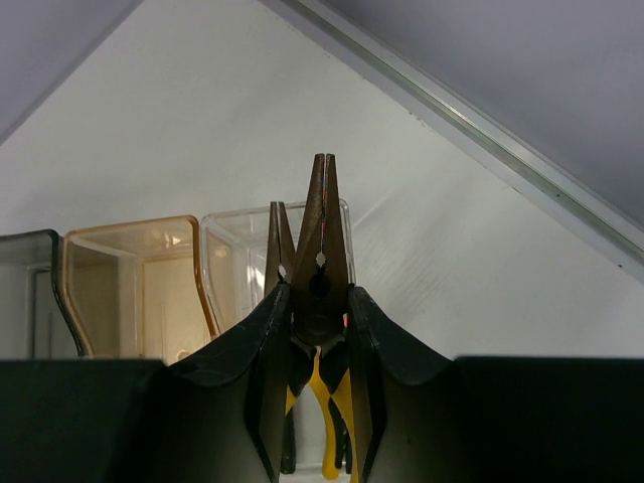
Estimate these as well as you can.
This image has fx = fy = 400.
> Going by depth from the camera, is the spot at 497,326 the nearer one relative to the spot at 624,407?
No
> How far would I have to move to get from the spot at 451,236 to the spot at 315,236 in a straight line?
About 6.1 inches
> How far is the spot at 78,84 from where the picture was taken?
About 12.6 inches
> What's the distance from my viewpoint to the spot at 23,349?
About 10.7 inches
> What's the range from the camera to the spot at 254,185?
About 11.2 inches
